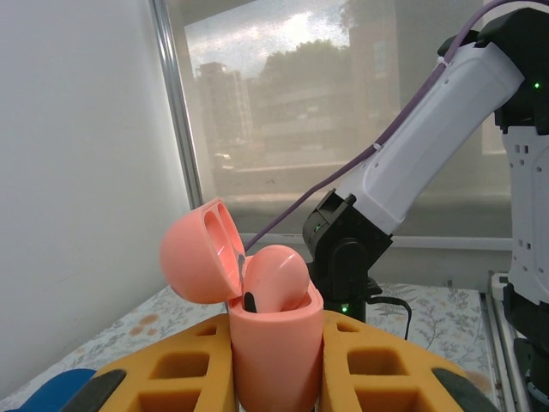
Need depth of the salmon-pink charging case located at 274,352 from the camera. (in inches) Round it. 3 inches.
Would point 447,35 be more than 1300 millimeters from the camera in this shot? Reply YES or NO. NO.
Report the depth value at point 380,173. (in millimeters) 305 millimeters.
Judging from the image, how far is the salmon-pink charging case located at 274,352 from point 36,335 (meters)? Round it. 0.75 meters.
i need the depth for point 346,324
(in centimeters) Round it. 8 centimeters.
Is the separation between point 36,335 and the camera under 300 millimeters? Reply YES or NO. NO.
